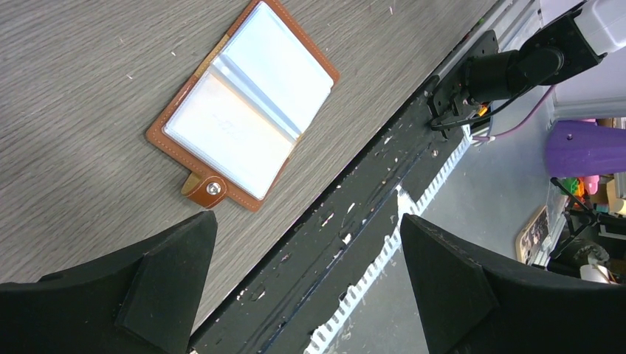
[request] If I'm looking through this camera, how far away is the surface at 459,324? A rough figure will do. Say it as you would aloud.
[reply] Ninety millimetres.
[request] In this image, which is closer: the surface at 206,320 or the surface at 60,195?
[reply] The surface at 60,195.
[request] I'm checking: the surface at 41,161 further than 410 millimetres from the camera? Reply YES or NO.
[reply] NO.
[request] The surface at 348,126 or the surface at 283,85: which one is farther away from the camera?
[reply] The surface at 348,126.
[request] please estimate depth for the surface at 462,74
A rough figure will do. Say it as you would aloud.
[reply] Four hundred forty millimetres.
